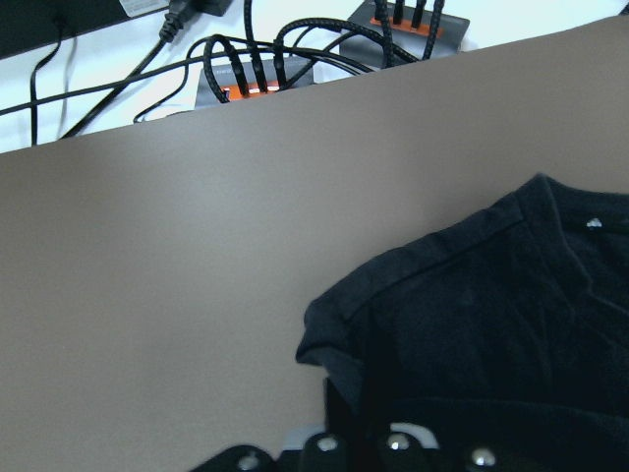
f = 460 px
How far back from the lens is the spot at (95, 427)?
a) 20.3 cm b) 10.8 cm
a
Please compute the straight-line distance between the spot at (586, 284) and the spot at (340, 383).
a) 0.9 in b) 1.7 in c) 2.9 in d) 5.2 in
d
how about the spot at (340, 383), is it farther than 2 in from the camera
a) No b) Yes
b
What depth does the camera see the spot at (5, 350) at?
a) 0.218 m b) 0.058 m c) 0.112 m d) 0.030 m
a
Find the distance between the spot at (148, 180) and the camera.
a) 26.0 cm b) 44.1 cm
a
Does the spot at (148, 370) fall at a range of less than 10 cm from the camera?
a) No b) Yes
a
